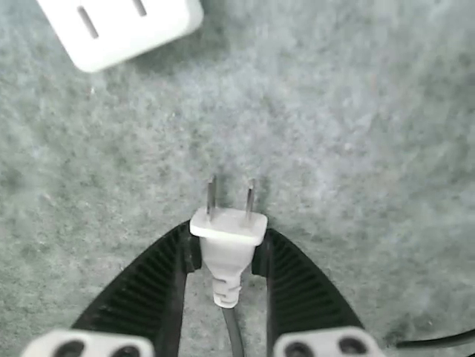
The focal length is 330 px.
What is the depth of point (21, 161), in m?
0.116
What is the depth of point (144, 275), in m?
0.096
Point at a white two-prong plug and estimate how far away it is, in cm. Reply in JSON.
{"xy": [224, 238], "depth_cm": 10.9}
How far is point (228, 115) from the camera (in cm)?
10.2
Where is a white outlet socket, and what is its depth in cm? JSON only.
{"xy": [122, 25], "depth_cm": 7.4}
